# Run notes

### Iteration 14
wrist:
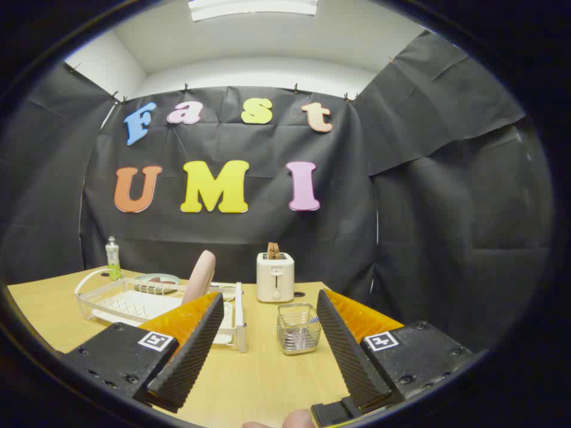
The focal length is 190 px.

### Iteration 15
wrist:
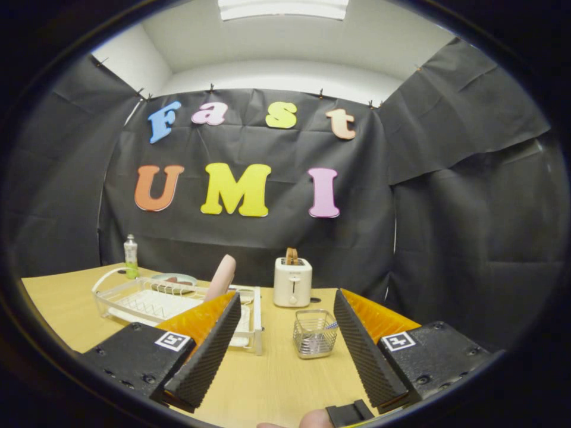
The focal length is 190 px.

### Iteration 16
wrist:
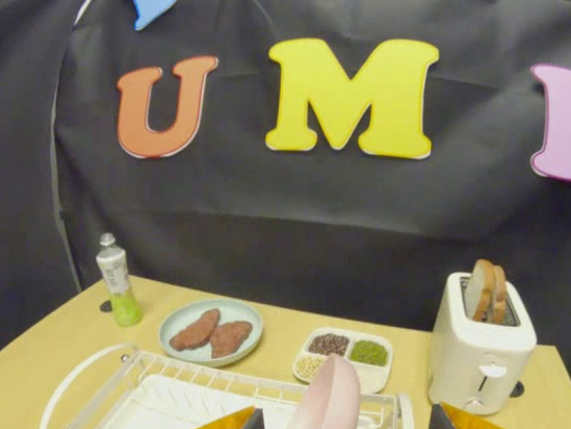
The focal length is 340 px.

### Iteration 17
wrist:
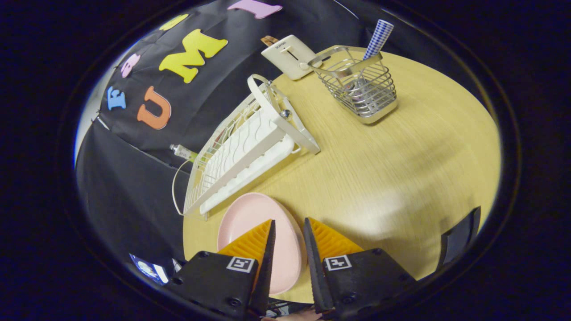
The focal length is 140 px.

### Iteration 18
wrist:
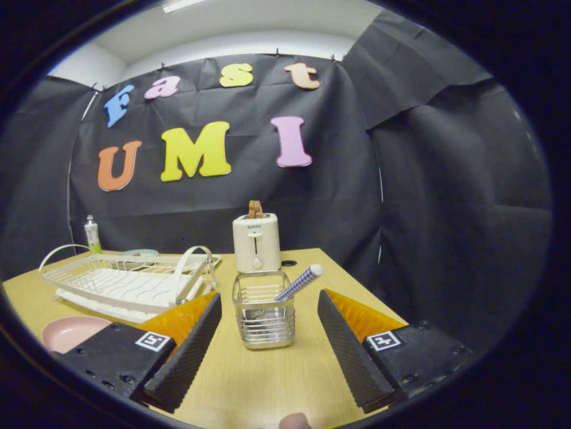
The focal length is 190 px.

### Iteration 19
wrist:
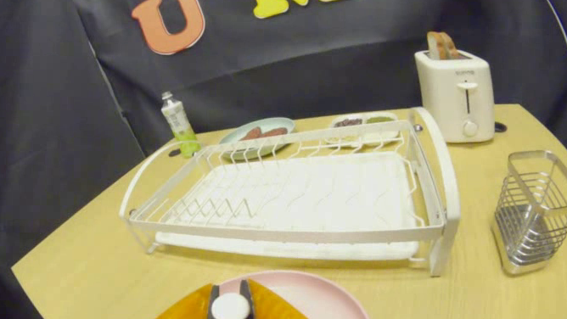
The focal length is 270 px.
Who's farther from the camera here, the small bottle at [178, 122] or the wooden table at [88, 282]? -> the small bottle
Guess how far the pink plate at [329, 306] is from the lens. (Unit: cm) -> 19.8 cm
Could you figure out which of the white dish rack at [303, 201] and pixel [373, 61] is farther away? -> pixel [373, 61]
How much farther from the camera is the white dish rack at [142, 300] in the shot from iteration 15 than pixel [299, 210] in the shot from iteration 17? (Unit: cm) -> 21.8 cm
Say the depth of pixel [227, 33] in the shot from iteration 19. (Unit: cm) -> 78.6 cm
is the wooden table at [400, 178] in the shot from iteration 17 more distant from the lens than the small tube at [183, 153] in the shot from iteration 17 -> no
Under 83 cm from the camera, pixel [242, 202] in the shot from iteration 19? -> yes
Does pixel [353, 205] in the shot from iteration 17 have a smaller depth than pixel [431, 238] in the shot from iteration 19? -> yes
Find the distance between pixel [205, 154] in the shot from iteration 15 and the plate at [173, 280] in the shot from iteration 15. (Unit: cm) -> 73.8 cm
